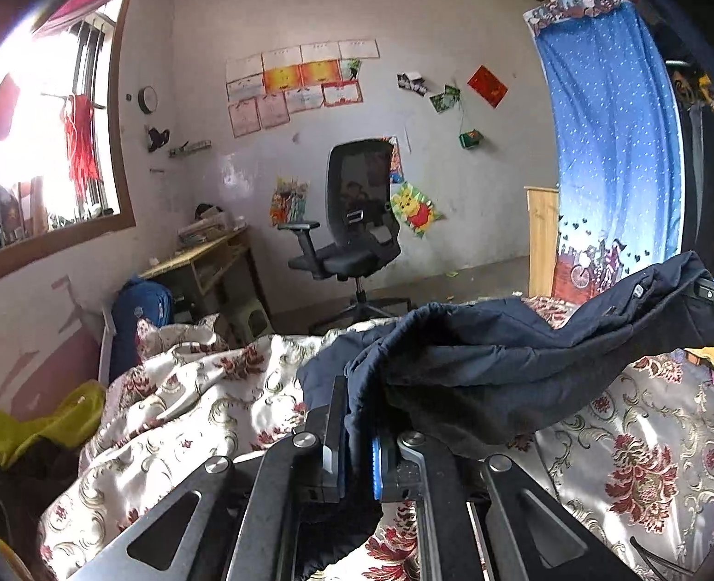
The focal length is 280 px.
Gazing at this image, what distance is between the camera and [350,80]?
5.569ft

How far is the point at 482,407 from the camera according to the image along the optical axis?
0.108m

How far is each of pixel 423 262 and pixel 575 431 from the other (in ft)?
6.503

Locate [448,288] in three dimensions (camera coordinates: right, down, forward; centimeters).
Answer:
(66.1, -1.9, 198.7)

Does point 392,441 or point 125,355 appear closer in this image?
point 392,441

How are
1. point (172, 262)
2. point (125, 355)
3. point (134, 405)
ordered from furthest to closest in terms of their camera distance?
point (172, 262) > point (125, 355) > point (134, 405)

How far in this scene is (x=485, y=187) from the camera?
2105 mm

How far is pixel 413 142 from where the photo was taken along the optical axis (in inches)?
75.66

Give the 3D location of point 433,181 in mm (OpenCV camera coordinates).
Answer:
(590, -855, 2038)

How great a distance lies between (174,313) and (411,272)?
1801mm

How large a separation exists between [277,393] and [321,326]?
1087 millimetres

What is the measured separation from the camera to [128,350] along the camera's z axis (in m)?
0.638

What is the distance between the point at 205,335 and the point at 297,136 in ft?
5.334

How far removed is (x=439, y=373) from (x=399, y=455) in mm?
40

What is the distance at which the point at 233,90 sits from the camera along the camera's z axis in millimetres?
1574

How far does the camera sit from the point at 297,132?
1.783 metres

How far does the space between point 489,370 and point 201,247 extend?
4.376 feet

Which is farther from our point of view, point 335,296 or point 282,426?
point 335,296

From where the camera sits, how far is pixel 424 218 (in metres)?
2.124

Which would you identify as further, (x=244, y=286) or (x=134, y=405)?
(x=244, y=286)

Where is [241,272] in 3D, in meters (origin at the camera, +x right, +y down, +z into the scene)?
(-0.864, -0.147, 2.003)

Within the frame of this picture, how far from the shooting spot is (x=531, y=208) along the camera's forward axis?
142.8 centimetres

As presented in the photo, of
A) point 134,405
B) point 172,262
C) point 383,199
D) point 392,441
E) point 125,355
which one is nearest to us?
point 392,441
